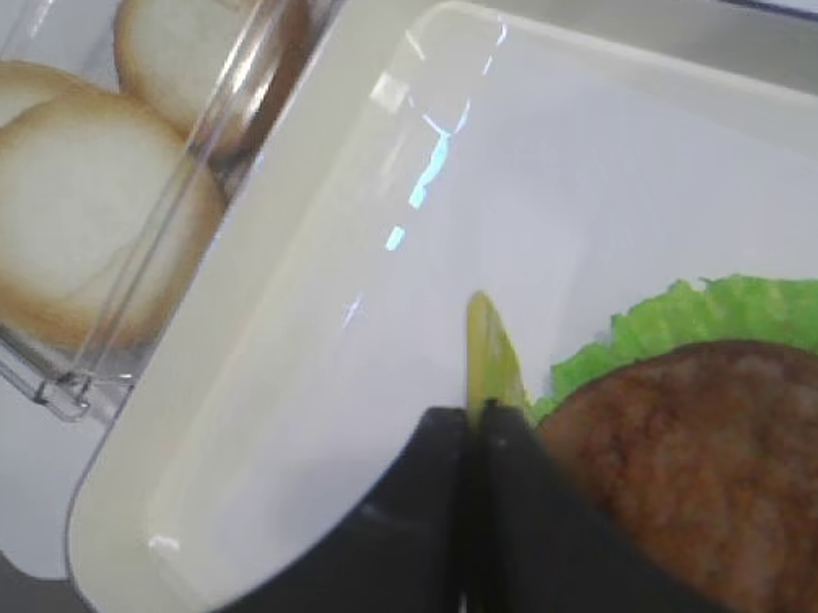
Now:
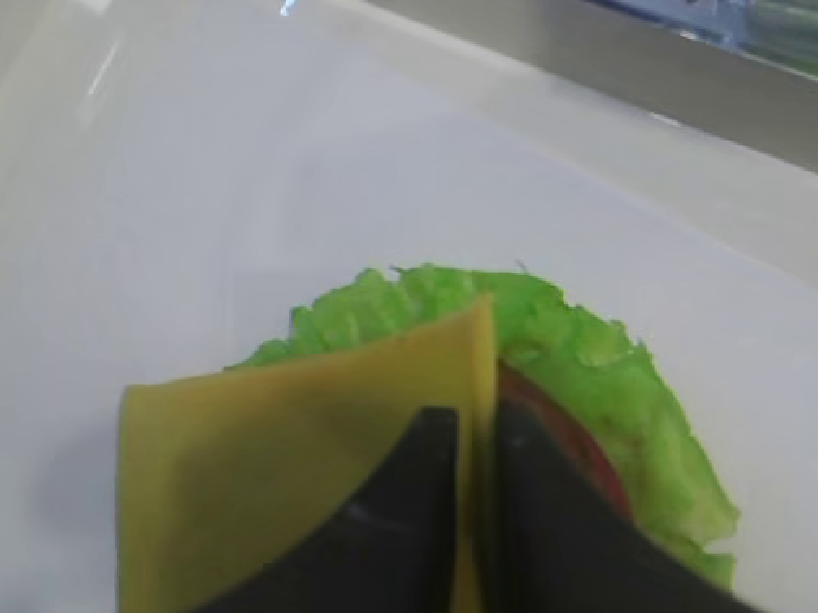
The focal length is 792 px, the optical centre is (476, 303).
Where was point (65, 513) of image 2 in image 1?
hidden
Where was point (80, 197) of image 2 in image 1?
[411, 231]
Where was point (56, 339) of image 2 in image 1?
[397, 347]
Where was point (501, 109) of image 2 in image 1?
[787, 136]
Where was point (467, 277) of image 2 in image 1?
[774, 285]
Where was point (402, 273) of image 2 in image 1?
[709, 284]
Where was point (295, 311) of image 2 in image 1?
[613, 317]
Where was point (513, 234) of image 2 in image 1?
[804, 248]
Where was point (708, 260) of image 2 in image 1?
out of view
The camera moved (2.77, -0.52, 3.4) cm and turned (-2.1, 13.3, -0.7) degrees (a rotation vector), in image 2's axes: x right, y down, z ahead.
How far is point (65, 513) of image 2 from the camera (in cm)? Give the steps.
Same point in image 1: hidden, so can't triangulate
Depth ≈ 20.5 cm
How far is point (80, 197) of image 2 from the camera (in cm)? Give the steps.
Same point in image 1: (411, 231)
Lens distortion: small
Corrected for the turn = (411, 231) rotated by (2.1, -13.3, 0.7) degrees = (219, 195)
Disparity in x = 219 - 80 = 139 px
Pixels from centre = 219 - 476 = -257 px
Depth = (focal length * move right - pixels from centre * move ahead) / disparity = (792 * 2.77 - (-257) * 3.4) / 139 = (2193.84 - (-873.8)) / 139 = 3067.64 / 139 = 22.1 cm
